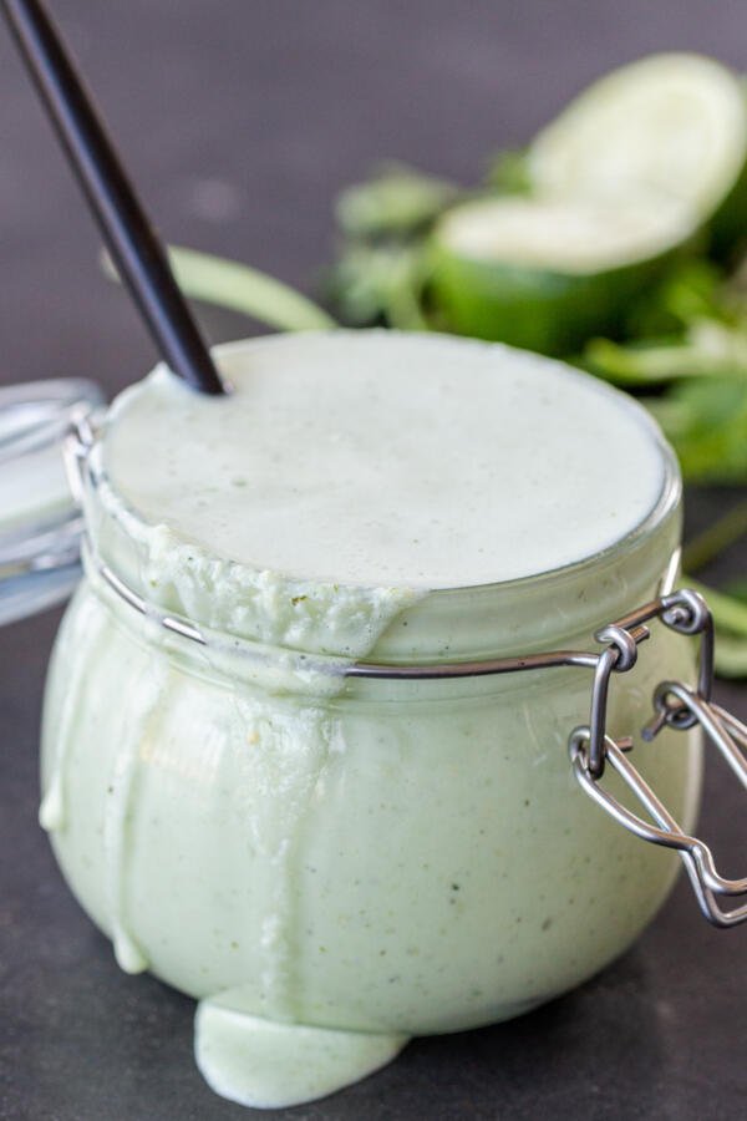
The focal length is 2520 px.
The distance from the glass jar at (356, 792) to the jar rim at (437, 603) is 1in.
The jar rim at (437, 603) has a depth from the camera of 13in.
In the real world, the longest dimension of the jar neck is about 3in.
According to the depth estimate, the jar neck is 13in from the camera.
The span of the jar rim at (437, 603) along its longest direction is 3in.
